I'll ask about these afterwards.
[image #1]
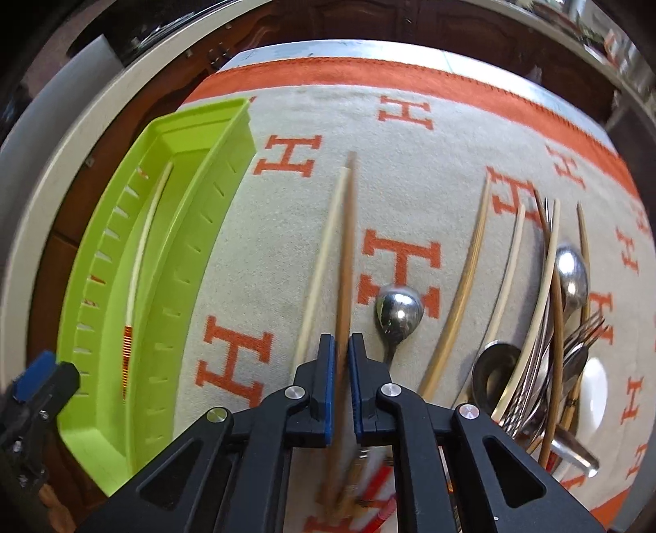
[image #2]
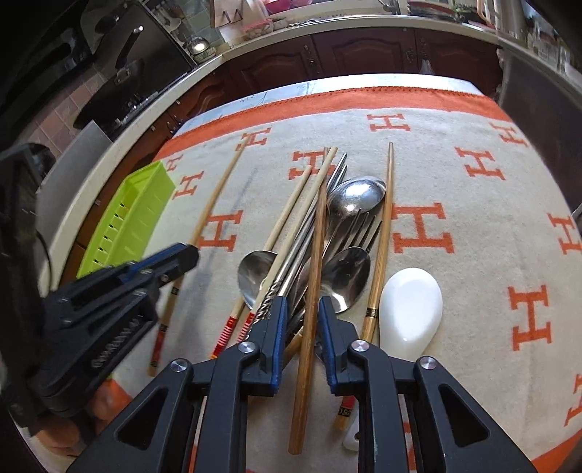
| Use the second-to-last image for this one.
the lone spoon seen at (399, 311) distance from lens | 12.0 cm |
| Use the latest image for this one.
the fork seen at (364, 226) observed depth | 15.2 cm |
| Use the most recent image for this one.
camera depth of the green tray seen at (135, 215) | 21.1 cm |
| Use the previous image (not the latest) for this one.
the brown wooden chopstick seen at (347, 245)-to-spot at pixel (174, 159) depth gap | 3.9 cm |
